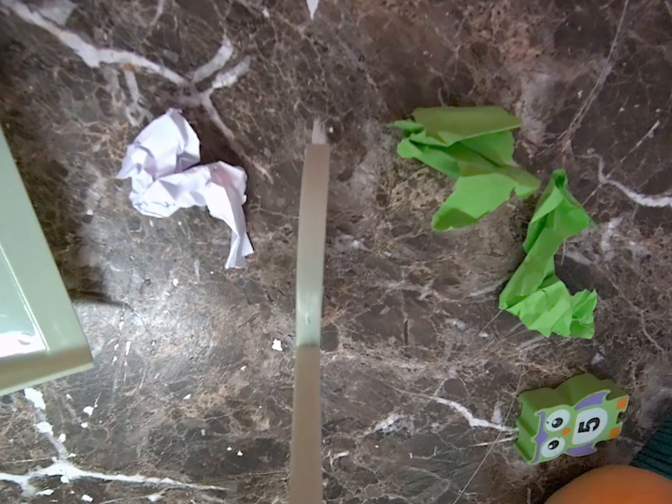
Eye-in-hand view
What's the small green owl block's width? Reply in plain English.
7.4cm wide.
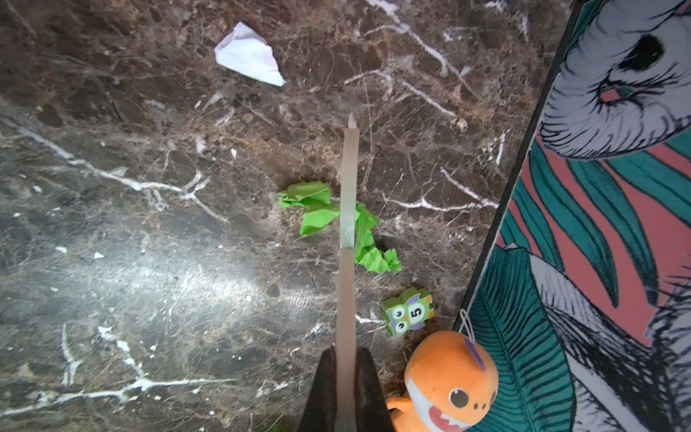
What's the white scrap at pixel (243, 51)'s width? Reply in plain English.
3.5cm wide.
